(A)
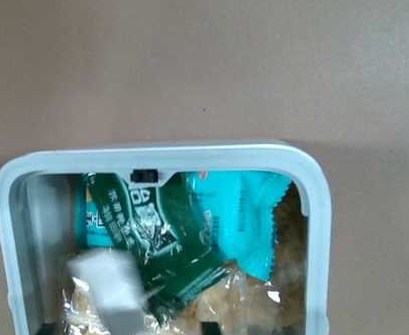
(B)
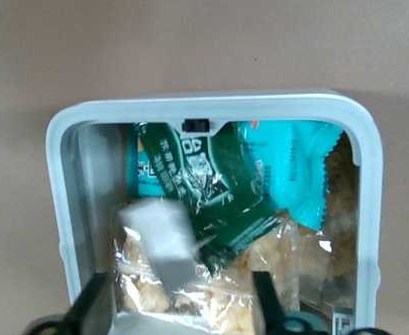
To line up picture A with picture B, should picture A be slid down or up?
Up
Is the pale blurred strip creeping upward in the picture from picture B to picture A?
No
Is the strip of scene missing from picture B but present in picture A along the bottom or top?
Top
